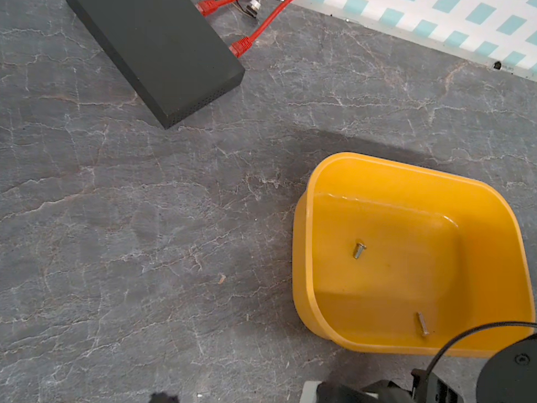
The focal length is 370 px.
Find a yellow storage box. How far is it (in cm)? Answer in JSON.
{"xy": [409, 251], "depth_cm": 40.8}
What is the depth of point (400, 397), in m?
0.09
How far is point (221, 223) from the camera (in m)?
0.35
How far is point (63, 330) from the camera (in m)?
0.28
